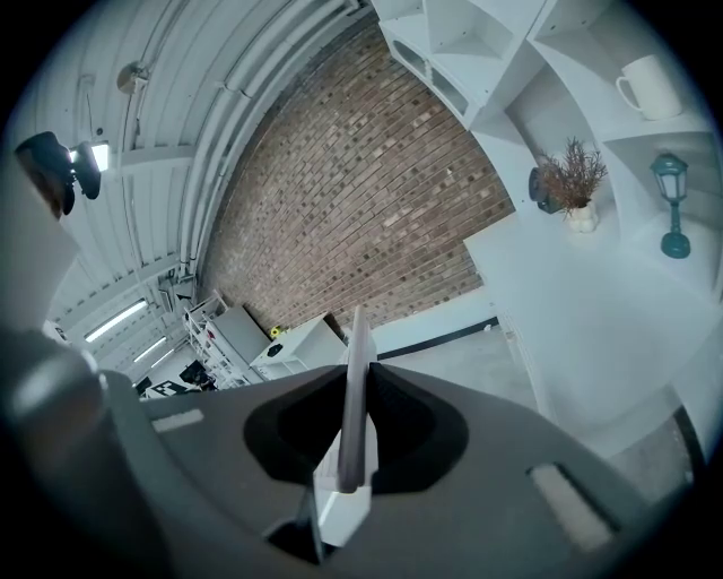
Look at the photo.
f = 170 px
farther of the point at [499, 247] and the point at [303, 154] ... The point at [303, 154]
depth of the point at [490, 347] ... 102 cm
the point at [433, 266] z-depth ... 118 cm
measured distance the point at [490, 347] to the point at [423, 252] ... 86 cm
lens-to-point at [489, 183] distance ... 81 cm
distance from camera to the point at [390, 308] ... 148 cm
